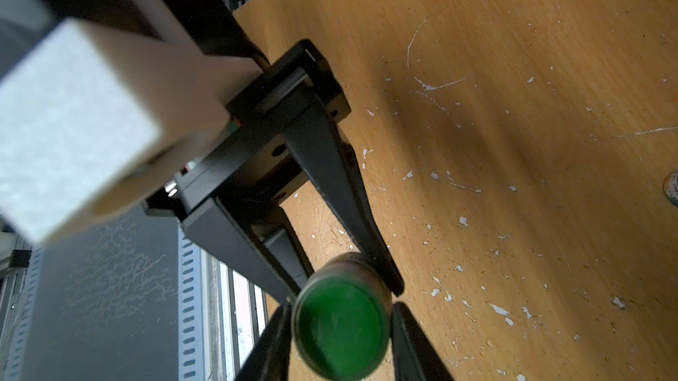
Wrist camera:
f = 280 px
Can you tell me the distance from the gripper's fingers to the lid?
0.8 centimeters
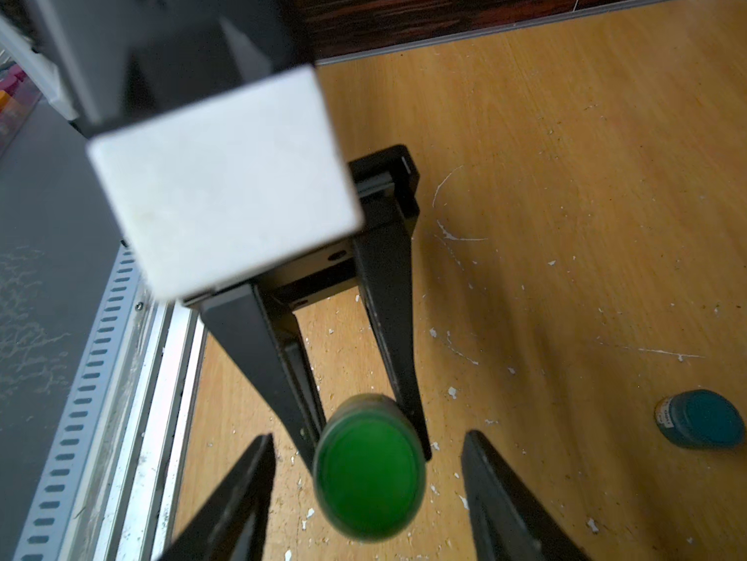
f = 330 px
Can you tell me the distance from the gripper's fingers to the round green plastic cap at column 368, row 473?
0.6 centimeters
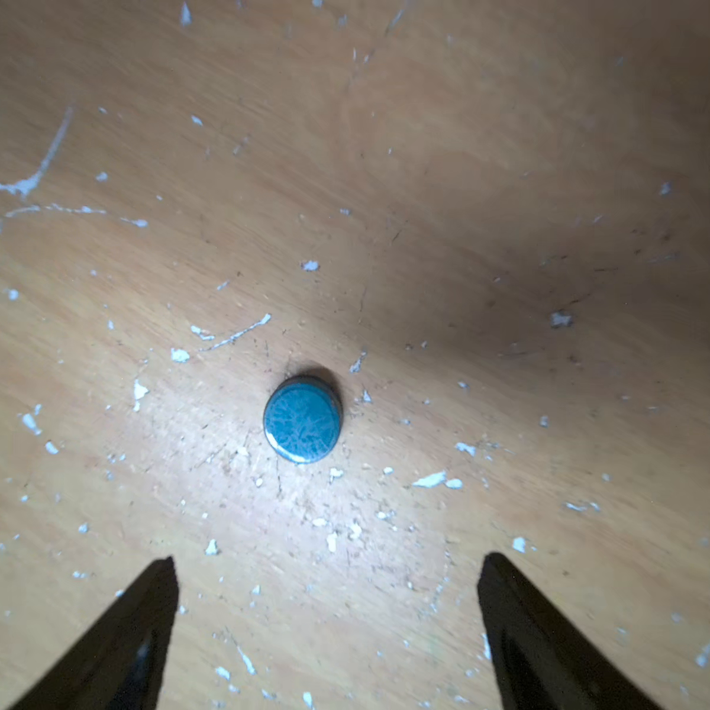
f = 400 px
Can you tell me the distance from the gripper's fingers to the teal lid?
A: 7.1 centimeters
B: 10.5 centimeters
A: 7.1 centimeters
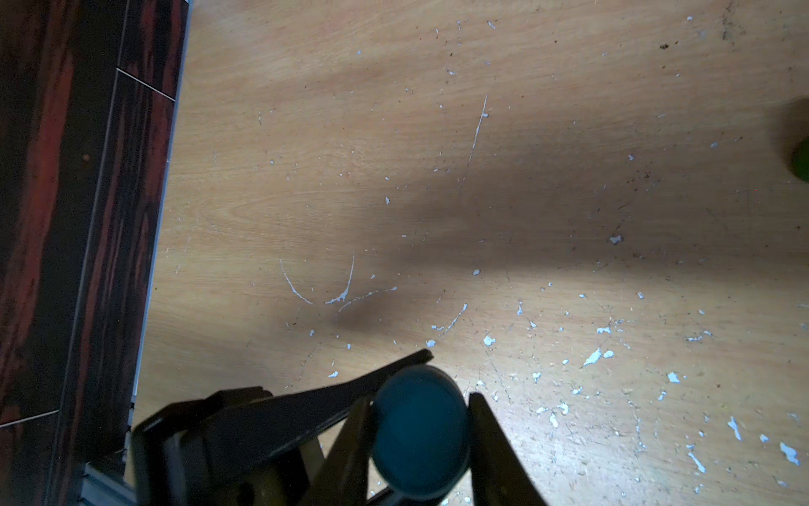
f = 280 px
Can you tell me the distance from the gripper's fingers to the blue lid at column 419, row 433?
A: 9.0 centimeters
B: 2.3 centimeters
C: 4.6 centimeters
D: 1.2 centimeters
D: 1.2 centimeters
